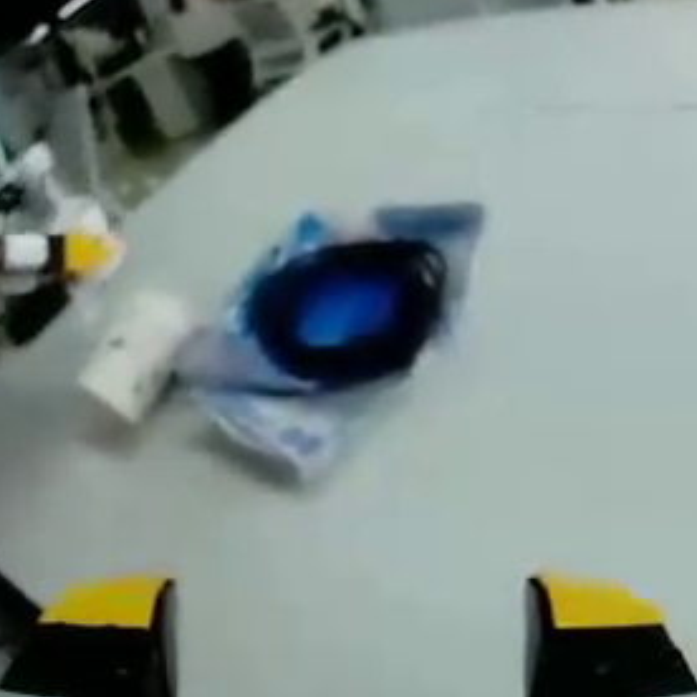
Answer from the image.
If someone pokes the right side of the blue packet seen at <334, 344> from the camera's perspective, does it slide farther or closer with respect to the white cylinder seen at <132, 357>? closer
If the camera pans steadily, which direction, right or left, keeps the white cylinder seen at <132, 357> in view the longest? left
